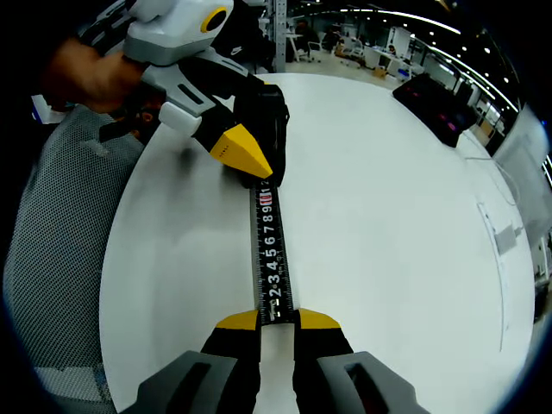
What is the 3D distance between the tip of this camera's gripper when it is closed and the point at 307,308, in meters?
0.019

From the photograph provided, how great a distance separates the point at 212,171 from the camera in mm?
193

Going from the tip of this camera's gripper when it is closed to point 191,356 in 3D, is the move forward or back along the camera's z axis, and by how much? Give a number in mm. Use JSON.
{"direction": "back", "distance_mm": 77}

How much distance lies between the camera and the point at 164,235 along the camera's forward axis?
0.155 meters

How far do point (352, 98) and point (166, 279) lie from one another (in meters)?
0.401

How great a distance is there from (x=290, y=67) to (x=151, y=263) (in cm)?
328.4

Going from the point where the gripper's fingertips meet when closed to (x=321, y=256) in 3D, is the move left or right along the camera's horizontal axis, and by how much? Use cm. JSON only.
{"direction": "right", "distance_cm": 3.1}

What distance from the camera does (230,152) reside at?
0.135 metres

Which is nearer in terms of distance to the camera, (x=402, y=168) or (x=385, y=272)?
(x=385, y=272)

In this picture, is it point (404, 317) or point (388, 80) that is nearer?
point (404, 317)

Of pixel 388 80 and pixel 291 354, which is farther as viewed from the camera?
pixel 388 80

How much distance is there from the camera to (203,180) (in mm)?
186

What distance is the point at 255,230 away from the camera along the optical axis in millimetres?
139

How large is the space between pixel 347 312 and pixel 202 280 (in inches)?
4.71

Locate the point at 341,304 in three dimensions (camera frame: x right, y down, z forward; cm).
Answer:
(5.0, 6.6, 12.7)

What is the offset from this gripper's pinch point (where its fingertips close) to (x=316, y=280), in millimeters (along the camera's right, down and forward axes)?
(26, -14, 10)

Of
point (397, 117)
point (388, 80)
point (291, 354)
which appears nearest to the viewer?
point (291, 354)

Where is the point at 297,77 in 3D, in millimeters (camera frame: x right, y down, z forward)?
(46, -346, 344)

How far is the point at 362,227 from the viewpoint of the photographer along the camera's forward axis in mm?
157

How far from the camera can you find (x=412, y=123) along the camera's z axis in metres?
0.255

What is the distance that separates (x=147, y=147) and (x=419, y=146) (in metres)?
0.450

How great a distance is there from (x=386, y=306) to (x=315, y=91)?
36.0cm

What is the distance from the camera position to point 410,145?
218 millimetres

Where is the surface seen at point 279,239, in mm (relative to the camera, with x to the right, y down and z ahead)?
(1, 14, 132)

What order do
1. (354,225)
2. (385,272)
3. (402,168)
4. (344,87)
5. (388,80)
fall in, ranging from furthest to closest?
1. (388,80)
2. (344,87)
3. (402,168)
4. (354,225)
5. (385,272)

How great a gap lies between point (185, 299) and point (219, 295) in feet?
0.105

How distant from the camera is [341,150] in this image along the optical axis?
20.1 centimetres
